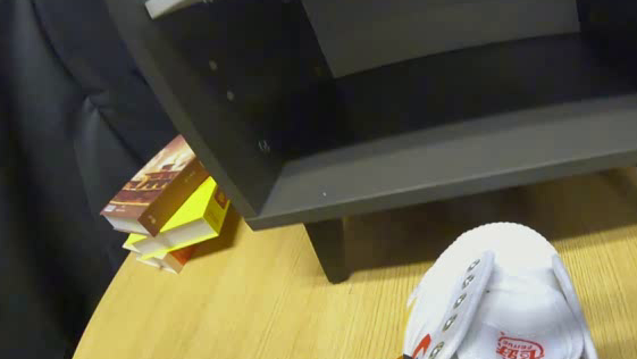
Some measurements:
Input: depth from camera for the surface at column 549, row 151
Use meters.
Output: ~0.201 meters
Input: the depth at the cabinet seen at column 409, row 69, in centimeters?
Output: ~40.8 centimeters
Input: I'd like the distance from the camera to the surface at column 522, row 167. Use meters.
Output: ~0.201 meters
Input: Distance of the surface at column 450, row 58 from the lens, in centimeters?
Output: ~39.8 centimeters
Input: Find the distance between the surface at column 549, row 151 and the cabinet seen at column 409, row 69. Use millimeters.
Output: ~245 millimeters
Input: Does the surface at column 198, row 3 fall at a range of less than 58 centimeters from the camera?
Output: yes
